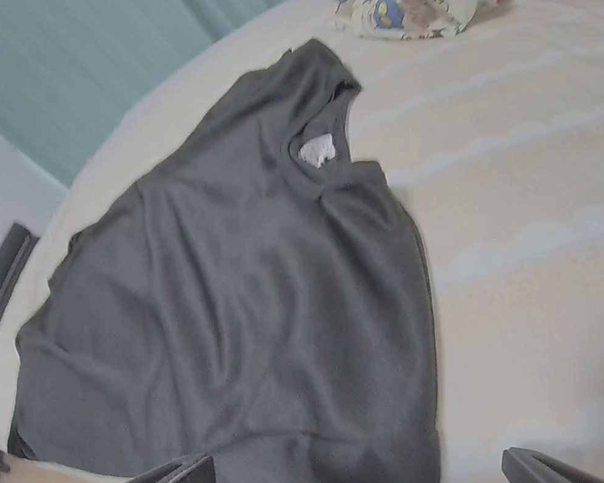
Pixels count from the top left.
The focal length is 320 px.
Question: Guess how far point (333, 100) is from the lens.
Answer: 29.1 cm.

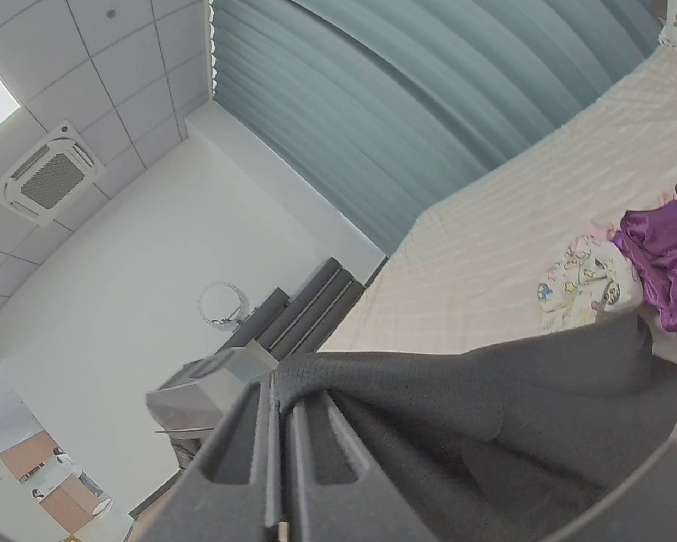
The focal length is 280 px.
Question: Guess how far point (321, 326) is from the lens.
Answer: 300.9 cm.

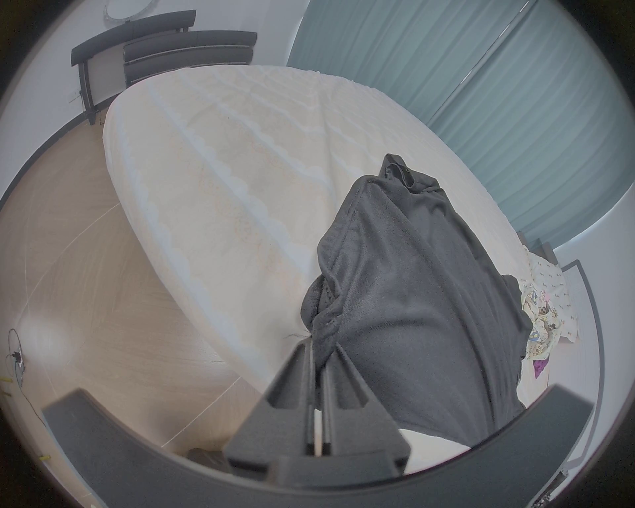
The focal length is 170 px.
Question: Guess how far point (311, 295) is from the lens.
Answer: 11.7 cm.

